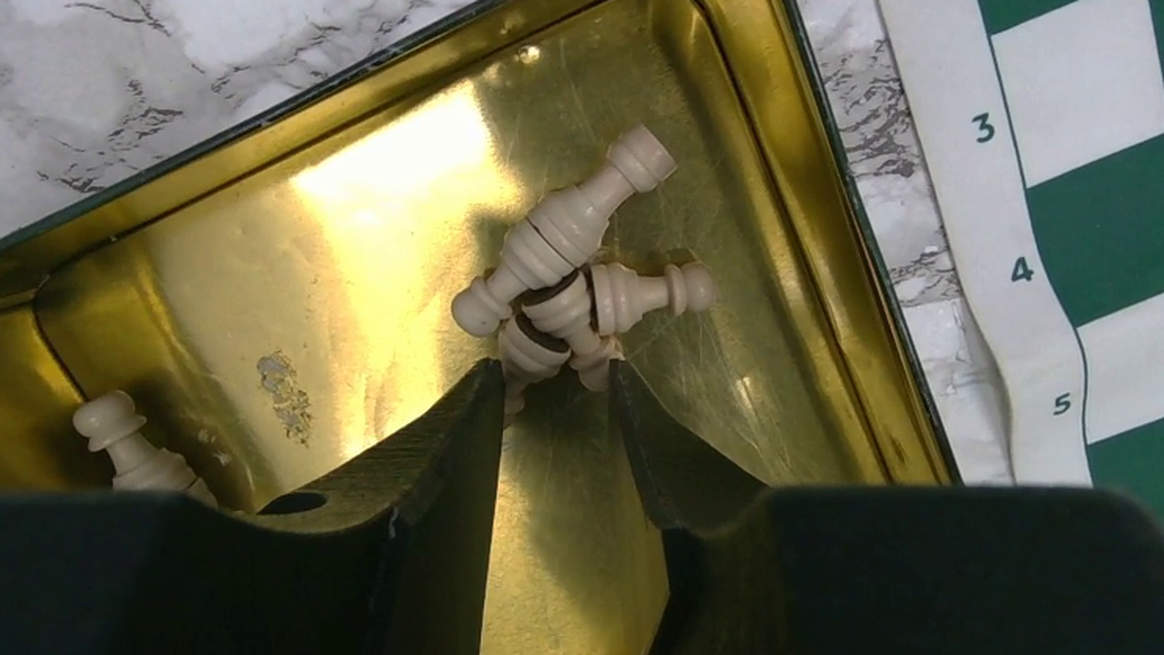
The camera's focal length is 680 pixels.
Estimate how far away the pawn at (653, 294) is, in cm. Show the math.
Actual size ≈ 2.7 cm
Opposite edges: (594, 301), (714, 288)
Size in the image = √((714 − 594)² + (301 − 288)²) = 121 px
Distance = focal length × actual size / size in the image = 680 × 2.7 / 121 = 15.2 cm
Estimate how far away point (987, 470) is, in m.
0.18
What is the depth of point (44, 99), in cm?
14.9
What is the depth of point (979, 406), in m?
0.17
